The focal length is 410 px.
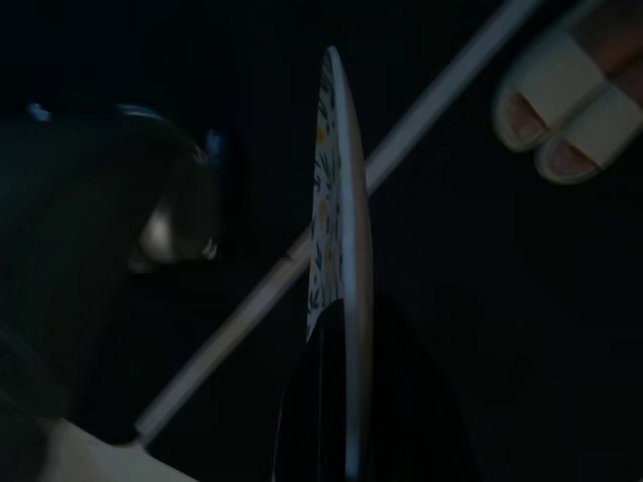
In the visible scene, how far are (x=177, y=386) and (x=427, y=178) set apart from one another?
1.730ft

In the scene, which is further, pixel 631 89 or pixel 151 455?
pixel 151 455

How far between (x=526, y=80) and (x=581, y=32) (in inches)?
3.17

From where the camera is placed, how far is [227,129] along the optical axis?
540mm

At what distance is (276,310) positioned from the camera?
0.644 m

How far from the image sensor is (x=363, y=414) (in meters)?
0.069

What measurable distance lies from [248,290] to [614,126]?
1.808 feet

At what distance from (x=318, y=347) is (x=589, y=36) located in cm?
61.4

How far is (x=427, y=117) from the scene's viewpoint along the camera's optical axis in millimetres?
564

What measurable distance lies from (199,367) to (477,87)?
1.974 feet

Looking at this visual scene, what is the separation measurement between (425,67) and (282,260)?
1.098 feet

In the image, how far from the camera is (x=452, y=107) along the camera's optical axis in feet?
1.842

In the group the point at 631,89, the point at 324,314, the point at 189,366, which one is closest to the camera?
the point at 324,314

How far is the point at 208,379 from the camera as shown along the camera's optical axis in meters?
0.681

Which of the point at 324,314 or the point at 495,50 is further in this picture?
the point at 495,50

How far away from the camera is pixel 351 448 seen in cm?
6.6

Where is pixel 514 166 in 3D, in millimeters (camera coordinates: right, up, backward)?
(279, 99, -582)

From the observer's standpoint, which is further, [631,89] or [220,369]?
[220,369]

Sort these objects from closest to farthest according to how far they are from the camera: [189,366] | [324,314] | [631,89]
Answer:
[324,314]
[631,89]
[189,366]

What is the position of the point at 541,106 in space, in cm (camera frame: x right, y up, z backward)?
(29.4, 17.1, -54.0)

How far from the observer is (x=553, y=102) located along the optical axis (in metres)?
0.533

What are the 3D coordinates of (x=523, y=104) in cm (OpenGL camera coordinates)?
(27.5, 17.6, -54.8)

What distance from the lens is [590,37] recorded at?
51.0 centimetres
